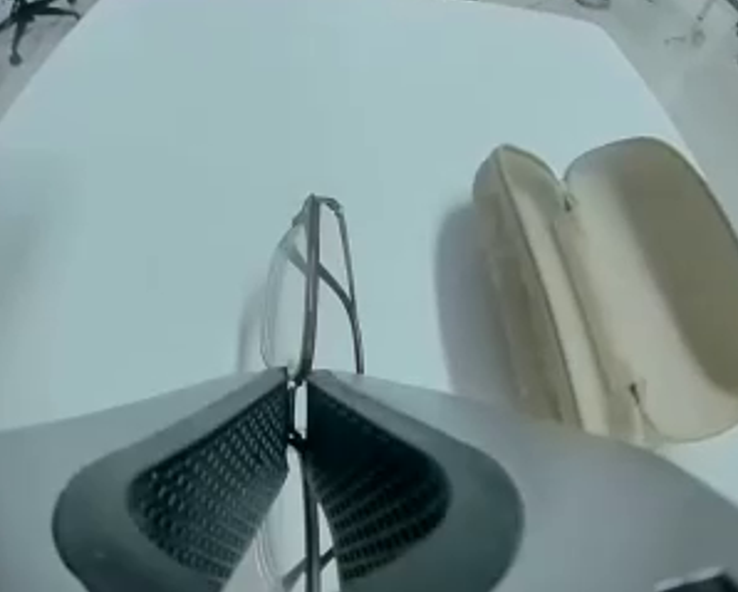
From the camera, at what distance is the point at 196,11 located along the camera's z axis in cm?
27.2

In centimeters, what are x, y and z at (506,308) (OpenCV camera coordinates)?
(6.2, 0.7, 17.3)

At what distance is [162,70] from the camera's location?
0.773ft

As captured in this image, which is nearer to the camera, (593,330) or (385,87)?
(593,330)

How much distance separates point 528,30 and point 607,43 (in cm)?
11.4

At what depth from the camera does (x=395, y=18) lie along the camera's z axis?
30.5 centimetres

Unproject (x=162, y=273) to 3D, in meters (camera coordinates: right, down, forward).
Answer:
(-0.110, -0.008, 0.183)

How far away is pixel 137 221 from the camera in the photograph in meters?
0.190

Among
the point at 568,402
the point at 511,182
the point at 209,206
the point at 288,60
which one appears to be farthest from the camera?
the point at 288,60

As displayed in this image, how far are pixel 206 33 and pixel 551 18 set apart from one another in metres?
0.390

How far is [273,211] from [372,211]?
59 millimetres

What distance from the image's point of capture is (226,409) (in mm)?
86

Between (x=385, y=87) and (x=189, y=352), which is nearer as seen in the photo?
(x=189, y=352)

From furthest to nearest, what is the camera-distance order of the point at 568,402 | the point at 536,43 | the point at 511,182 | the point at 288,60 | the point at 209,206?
1. the point at 536,43
2. the point at 288,60
3. the point at 209,206
4. the point at 511,182
5. the point at 568,402

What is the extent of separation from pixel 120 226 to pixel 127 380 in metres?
0.090

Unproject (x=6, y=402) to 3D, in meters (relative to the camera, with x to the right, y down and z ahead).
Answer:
(-0.178, 0.068, 0.142)

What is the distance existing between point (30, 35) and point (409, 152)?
251.1 centimetres

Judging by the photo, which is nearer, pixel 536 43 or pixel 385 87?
pixel 385 87

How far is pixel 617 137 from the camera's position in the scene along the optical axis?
0.283m

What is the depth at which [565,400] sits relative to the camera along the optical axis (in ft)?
0.465

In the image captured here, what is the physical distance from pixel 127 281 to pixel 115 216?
0.149ft

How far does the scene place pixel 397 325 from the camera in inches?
7.76

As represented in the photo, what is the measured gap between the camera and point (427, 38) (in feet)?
0.973
